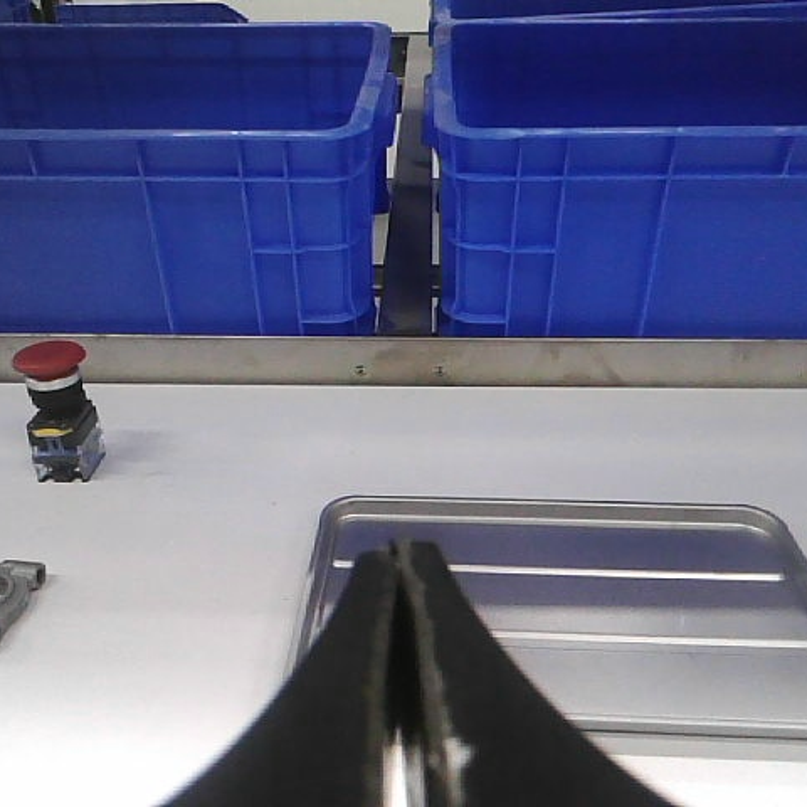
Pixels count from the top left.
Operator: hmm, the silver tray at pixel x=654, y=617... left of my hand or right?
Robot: right
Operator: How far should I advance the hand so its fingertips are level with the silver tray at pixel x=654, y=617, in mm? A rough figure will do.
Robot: 216
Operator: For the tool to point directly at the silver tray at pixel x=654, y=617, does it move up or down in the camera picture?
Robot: down
